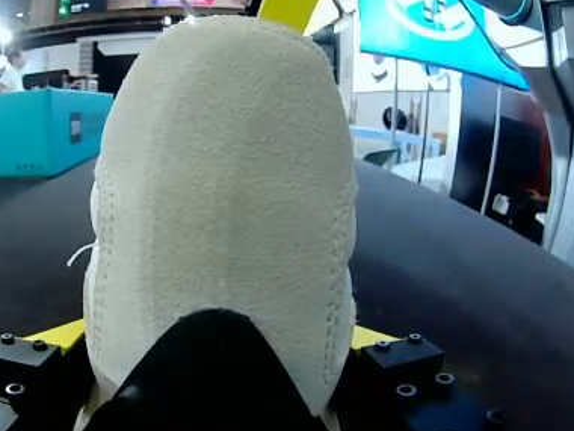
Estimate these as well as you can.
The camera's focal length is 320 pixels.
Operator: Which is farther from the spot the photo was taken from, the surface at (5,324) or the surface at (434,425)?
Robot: The surface at (5,324).
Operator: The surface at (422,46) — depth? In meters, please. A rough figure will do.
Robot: Approx. 1.28 m.
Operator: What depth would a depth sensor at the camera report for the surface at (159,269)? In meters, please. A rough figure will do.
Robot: Approx. 0.07 m.
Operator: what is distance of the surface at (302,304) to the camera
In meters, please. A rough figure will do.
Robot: Approx. 0.08 m.
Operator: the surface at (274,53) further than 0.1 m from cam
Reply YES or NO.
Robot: NO.
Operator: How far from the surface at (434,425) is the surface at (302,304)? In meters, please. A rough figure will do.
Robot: Approx. 0.05 m.
